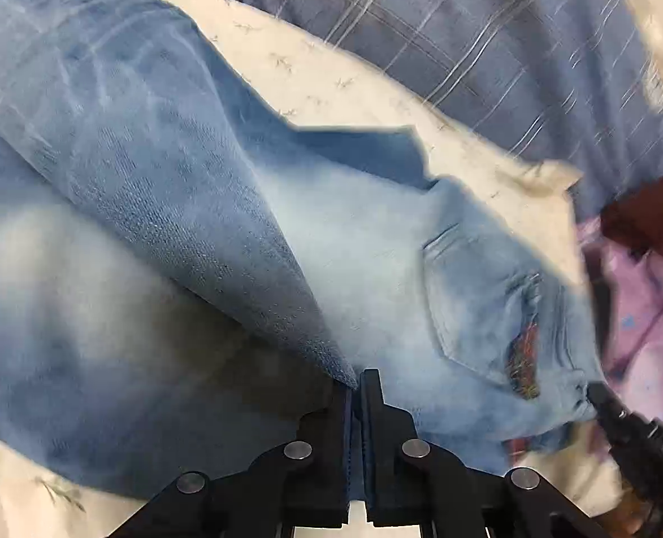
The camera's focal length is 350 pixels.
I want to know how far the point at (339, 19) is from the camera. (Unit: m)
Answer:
Around 0.322 metres
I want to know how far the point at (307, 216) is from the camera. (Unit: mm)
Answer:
Around 164 millimetres
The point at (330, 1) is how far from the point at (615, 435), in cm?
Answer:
Around 49.6 centimetres
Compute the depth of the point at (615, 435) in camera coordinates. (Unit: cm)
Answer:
Around 18.3 centimetres
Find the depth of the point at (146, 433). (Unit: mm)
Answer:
Around 108 millimetres
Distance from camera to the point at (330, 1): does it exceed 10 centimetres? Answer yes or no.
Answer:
Yes
